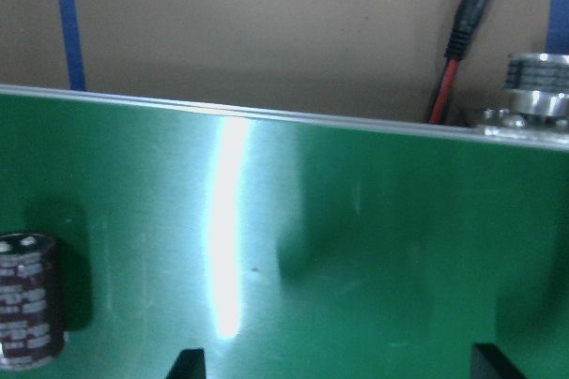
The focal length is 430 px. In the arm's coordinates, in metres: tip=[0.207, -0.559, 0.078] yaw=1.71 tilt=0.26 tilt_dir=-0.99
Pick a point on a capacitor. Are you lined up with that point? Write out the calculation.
Capacitor: at (32, 321)
Spot straight below the gripper: (338, 344)
Error right in the image: about -0.124 m
Error up in the image: about 0.005 m
Image right, in the arm's axes = (cos(yaw), sin(yaw)) = (cos(1.71), sin(1.71)) = (-0.139, 0.990)
Image up, in the arm's axes = (-sin(yaw), cos(yaw)) = (-0.990, -0.139)
Move = error right * image right + error up * image up = -0.124 * (-0.139, 0.990) + 0.005 * (-0.990, -0.139) = (0.012, -0.123) m
New position = tip + move = (0.207, -0.559) + (0.012, -0.123) = (0.219, -0.682) m
Distance to move = sqrt(0.012^2 + (-0.123)^2) = 0.124 m
Lined up (within 0.02 m)? 0.124 >= 0.02, so no
